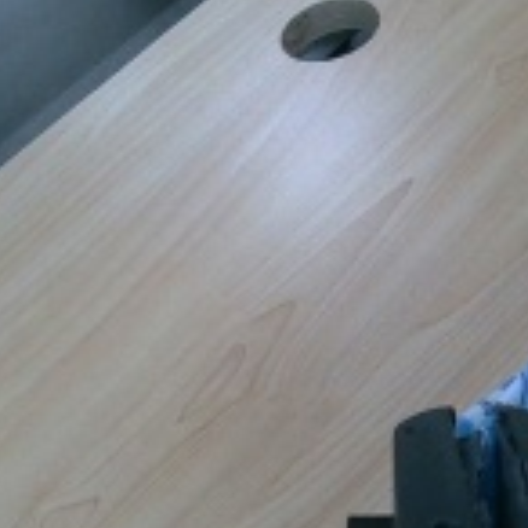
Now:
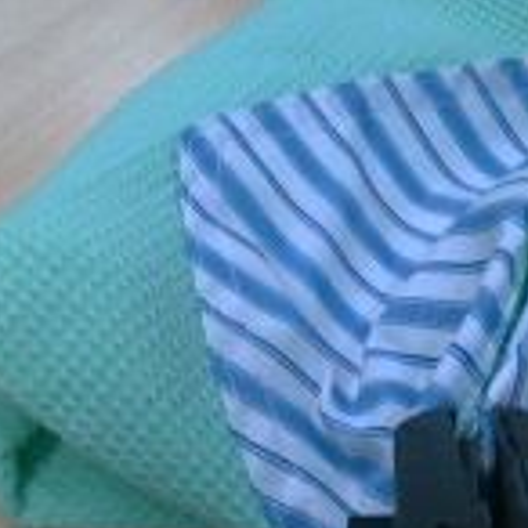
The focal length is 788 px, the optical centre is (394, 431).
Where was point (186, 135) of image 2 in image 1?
out of view
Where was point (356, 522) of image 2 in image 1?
on the gripper
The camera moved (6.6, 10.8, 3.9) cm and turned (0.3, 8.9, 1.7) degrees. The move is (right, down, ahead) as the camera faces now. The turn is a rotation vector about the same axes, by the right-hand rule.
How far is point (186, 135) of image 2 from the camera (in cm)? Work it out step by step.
Same point in image 1: out of view, so can't triangulate
Depth ≈ 13.6 cm
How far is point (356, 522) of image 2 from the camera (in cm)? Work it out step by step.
Same point in image 1: it moves with the camera, so can't triangulate
Depth ≈ 9.1 cm
